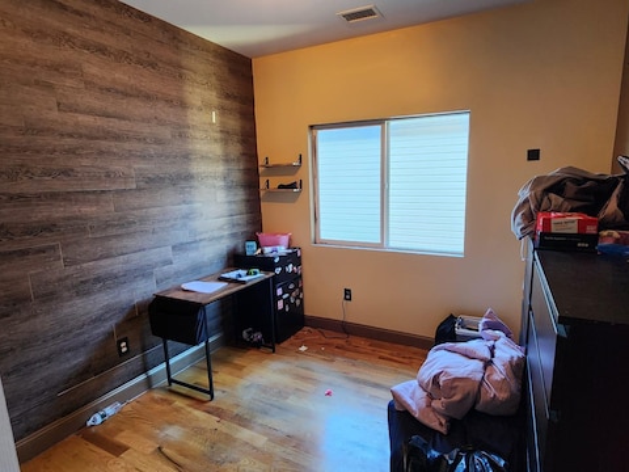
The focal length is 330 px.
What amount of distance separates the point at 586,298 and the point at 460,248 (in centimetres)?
195

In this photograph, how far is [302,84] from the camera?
307 cm

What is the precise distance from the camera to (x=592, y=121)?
6.72 ft

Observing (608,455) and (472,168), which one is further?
(472,168)

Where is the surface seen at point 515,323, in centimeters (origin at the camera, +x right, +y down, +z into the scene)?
(155, 67, 242)

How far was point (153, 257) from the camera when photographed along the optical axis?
2562mm

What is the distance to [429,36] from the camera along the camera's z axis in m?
2.47

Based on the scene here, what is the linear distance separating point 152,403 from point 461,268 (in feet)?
8.05

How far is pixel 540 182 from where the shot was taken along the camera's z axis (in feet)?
5.00

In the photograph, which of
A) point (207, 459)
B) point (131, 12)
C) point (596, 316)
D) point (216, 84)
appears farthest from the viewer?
point (216, 84)

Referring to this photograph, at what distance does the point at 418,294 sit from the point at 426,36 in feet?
6.74

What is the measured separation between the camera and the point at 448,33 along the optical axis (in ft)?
7.88

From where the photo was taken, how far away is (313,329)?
3331 millimetres

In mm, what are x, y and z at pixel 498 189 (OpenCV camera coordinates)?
(1385, -348, 2377)

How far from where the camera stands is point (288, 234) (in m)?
3.38

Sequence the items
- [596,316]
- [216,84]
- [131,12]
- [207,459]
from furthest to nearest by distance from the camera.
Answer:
1. [216,84]
2. [131,12]
3. [207,459]
4. [596,316]

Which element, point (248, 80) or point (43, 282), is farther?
point (248, 80)

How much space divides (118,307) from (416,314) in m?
2.23

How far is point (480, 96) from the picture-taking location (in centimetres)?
237

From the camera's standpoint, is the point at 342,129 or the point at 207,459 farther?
the point at 342,129

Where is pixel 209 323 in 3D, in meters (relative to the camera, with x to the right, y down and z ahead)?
(-0.89, 0.75, 2.98)

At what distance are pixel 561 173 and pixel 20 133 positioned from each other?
2755mm

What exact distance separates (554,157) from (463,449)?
2.00m
